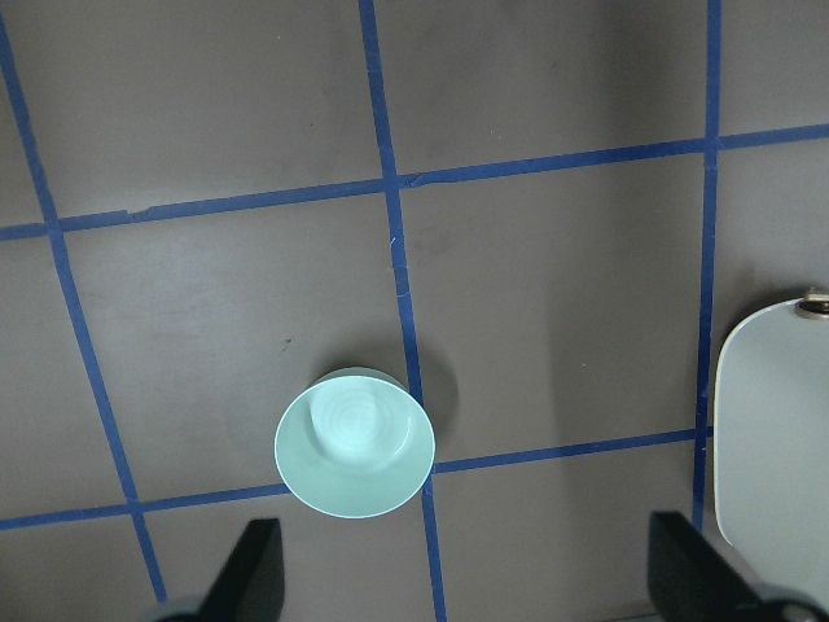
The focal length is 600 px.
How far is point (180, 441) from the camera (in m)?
0.483
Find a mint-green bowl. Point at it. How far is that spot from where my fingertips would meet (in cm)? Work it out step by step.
Where the fingertips would meet: pixel (462, 532), depth ≈ 16.0 cm
Mint-green bowl: pixel (355, 437), depth ≈ 48.8 cm
Forward = object depth - fingertip depth = 48.8 - 16.0 = 32.8 cm
Right of the fingertips ≈ -6.5 cm
Down from the fingertips ≈ 4.6 cm
Distance = √(forward² + right² + down²) = √(32.8² + (-6.5)² + 4.6²) = 33.8 cm
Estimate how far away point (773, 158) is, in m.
0.442
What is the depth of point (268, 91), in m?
0.408
